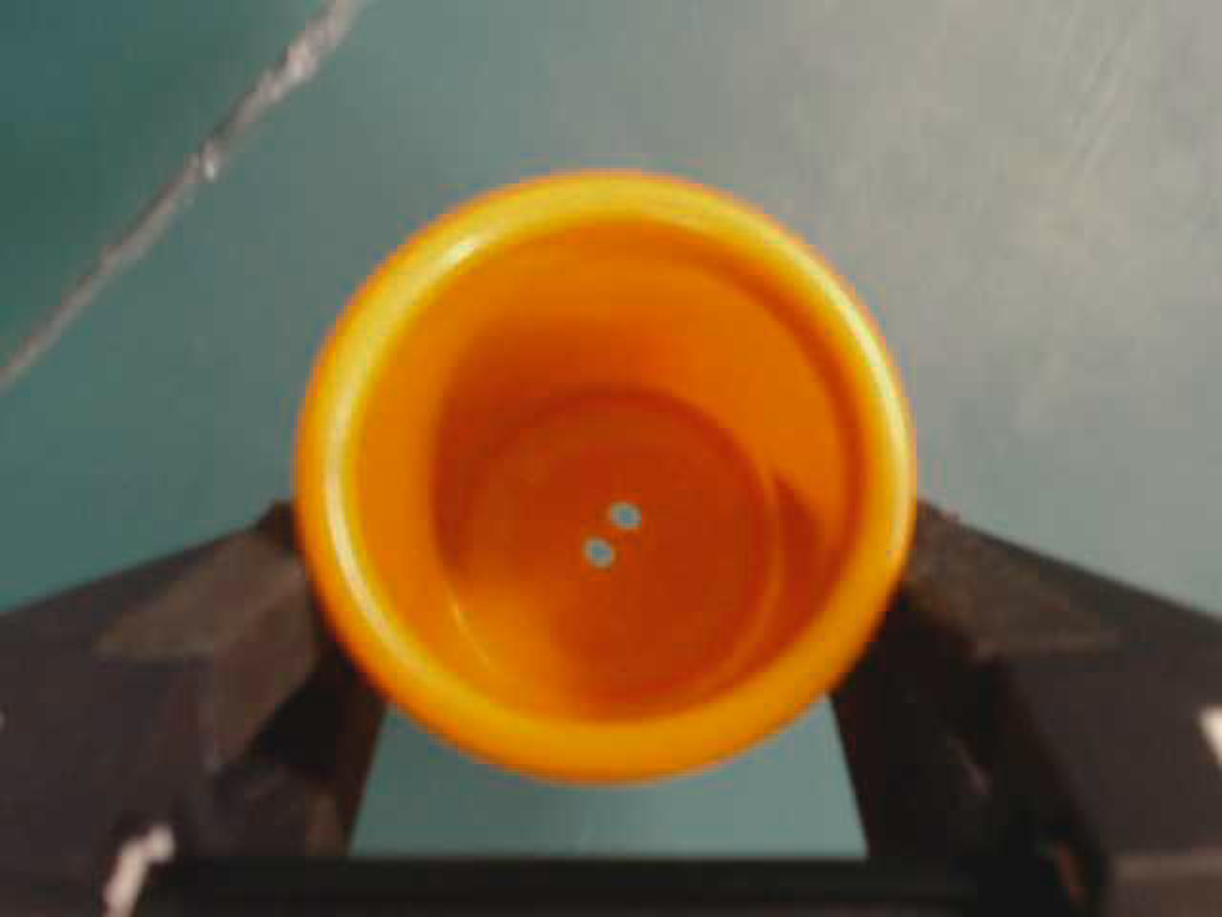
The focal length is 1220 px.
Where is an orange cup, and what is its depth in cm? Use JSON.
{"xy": [606, 467], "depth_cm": 15.9}
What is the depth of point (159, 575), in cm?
10.4
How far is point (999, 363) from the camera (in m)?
0.229
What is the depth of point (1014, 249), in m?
0.233
